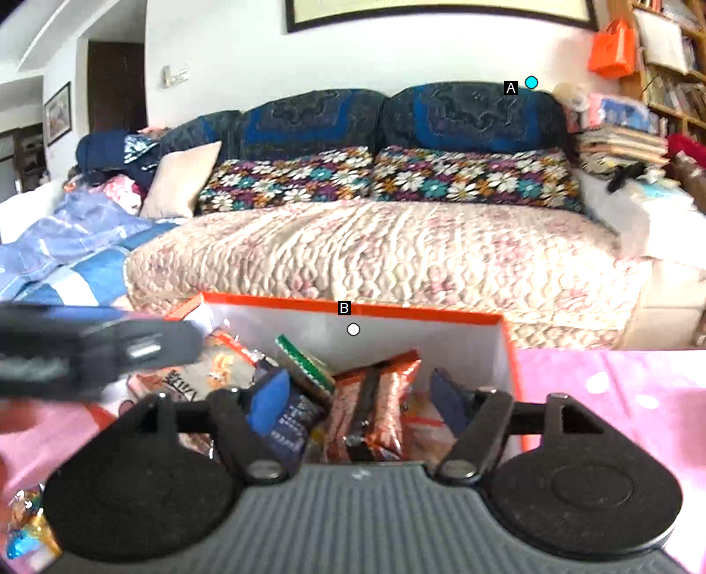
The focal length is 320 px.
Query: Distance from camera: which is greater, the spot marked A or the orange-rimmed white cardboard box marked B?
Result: the spot marked A
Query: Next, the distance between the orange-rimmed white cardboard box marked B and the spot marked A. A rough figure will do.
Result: 1612mm
